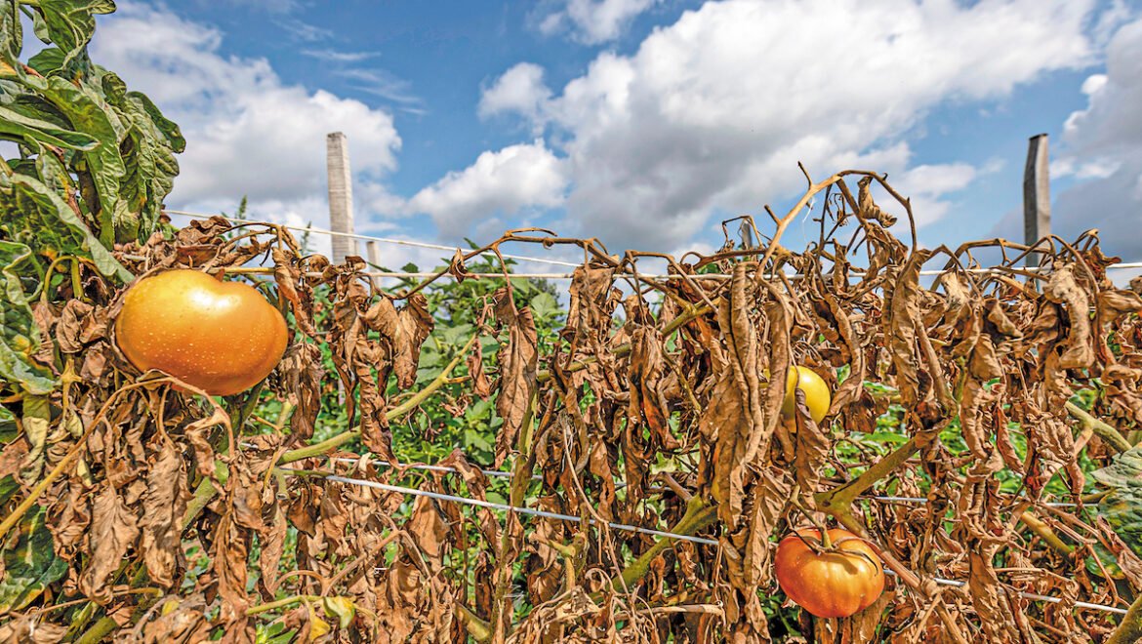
- the plant stem at pixel (336, 441) depth (from camera) (centimetres): 52.8
- the plant stem at pixel (336, 441) ↔ the ribbed tomato at pixel (200, 331) distance (centimetres): 12.3
- the spot at pixel (12, 351) z distance from camera (centimetres): 46.1
- straight-line distance the brown dried leaf at pixel (515, 370) to the spot at pixel (177, 349) (centimetres): 19.8
